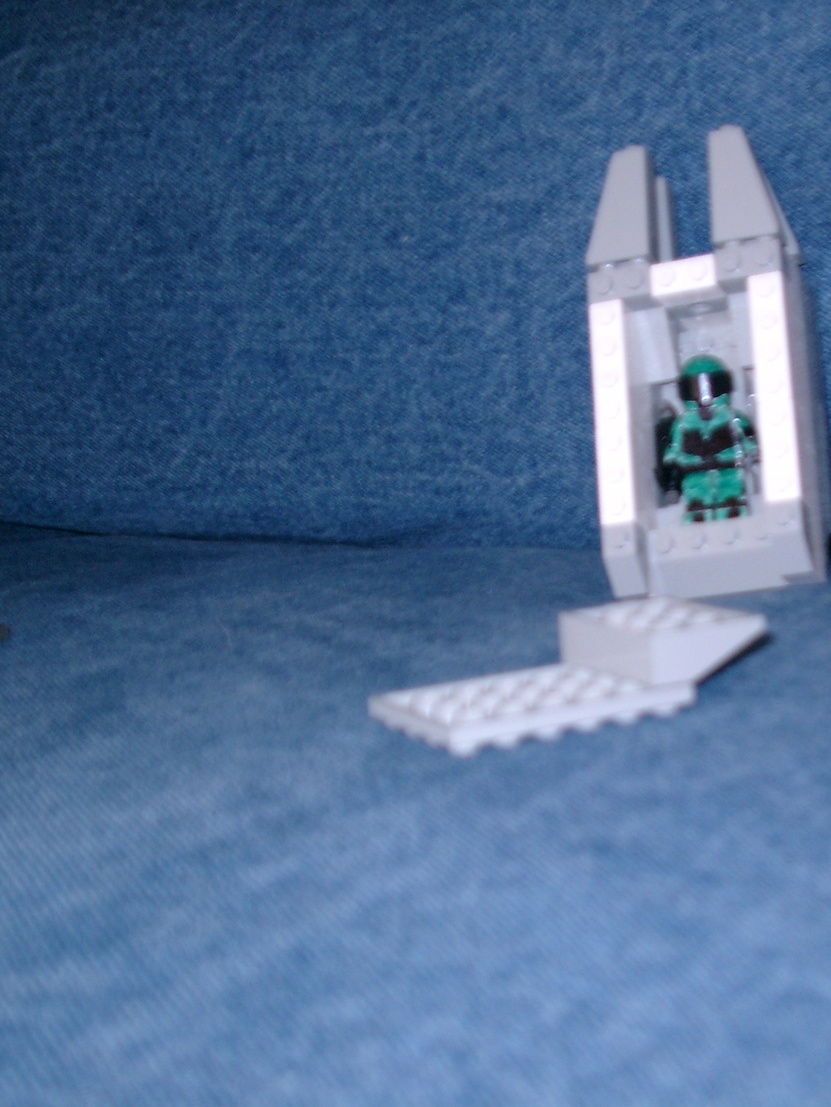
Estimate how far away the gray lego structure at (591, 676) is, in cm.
38.3
